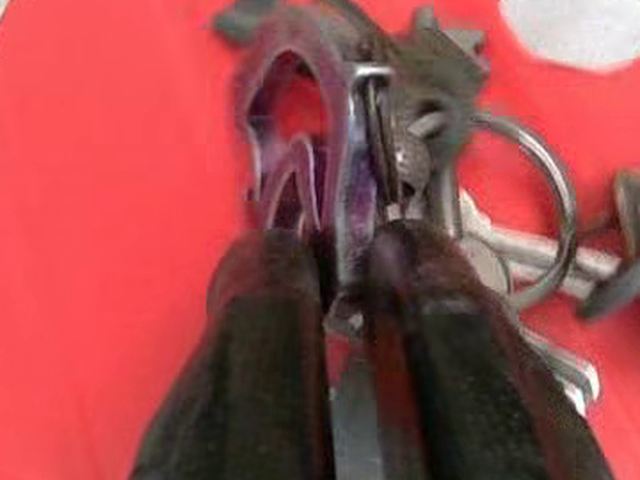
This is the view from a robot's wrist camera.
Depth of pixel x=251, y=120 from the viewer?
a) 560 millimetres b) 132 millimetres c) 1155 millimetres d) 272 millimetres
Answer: b)
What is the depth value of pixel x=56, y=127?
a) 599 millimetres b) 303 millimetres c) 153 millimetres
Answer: c)
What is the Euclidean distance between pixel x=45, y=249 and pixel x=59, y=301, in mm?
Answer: 12 millimetres.
